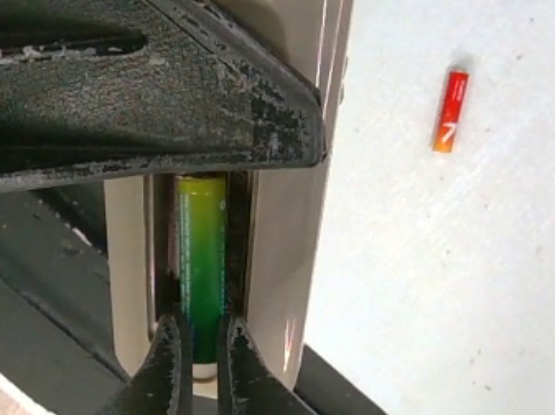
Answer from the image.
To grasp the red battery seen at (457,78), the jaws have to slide right.
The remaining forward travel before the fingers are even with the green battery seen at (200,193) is 1 centimeter.
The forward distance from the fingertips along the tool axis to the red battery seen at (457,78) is 21 centimeters.
